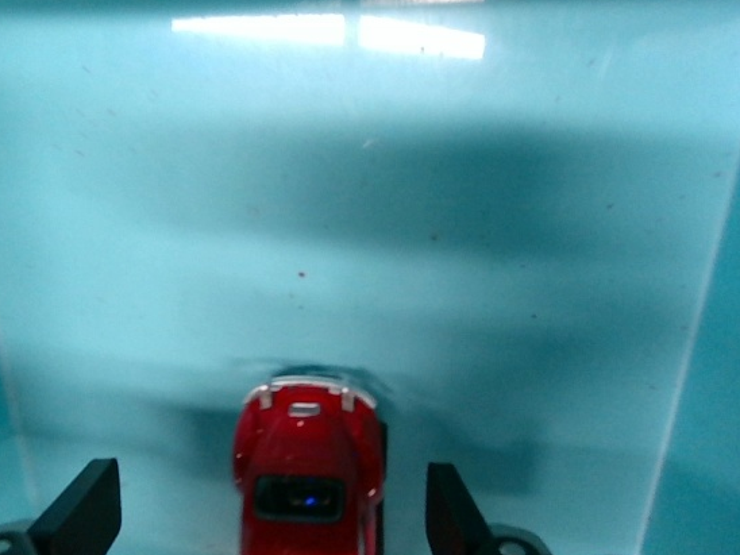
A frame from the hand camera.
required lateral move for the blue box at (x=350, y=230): Right.
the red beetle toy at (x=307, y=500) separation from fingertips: 1.1 inches.
